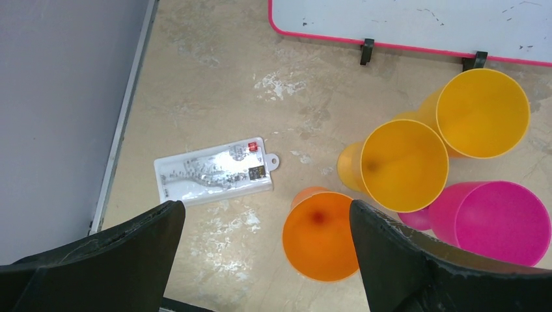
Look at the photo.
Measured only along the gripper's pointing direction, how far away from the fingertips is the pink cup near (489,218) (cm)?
7.6 centimeters
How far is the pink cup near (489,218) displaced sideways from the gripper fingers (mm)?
right: 240 millimeters
